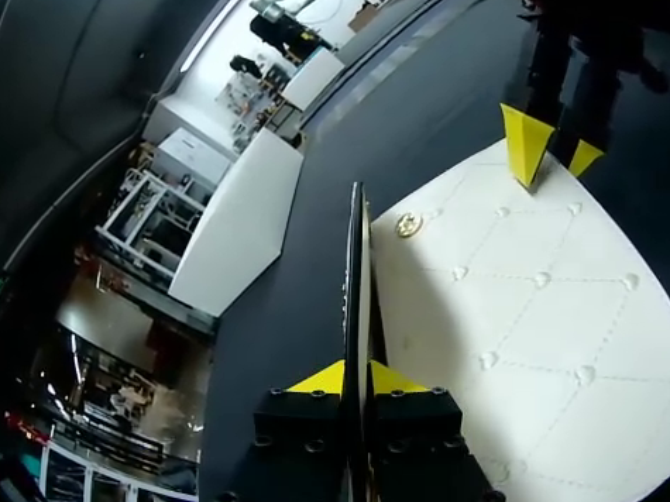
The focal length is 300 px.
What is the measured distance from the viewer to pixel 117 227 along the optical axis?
2.99 metres

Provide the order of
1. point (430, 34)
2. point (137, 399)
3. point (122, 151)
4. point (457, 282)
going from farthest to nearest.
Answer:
point (122, 151) > point (137, 399) > point (430, 34) > point (457, 282)

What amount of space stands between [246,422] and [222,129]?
573.5cm

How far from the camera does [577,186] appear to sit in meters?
0.11

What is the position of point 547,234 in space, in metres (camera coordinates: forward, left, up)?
(0.116, -0.101, 0.008)

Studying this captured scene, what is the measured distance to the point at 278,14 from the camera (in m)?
1.24

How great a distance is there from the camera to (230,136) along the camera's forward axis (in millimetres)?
5111

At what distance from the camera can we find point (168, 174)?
411.6 cm

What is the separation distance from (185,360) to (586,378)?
483.9cm

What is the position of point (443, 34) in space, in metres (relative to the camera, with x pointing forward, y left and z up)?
(0.538, -0.246, 0.519)

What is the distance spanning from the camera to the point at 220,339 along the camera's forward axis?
61.1 cm

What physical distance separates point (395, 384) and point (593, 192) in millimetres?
192

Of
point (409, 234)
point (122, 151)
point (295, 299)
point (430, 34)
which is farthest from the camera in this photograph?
point (122, 151)

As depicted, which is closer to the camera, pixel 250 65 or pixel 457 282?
pixel 457 282

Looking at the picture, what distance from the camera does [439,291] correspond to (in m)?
0.14

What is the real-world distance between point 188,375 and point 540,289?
4.71m

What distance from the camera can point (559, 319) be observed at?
0.304 feet

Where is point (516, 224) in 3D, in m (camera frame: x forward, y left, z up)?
(0.134, -0.094, 0.014)

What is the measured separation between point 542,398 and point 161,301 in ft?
12.03

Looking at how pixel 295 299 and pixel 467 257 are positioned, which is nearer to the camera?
pixel 467 257

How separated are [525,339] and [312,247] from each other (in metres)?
0.38

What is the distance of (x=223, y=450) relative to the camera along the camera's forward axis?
0.36 meters

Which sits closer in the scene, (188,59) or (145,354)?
(145,354)
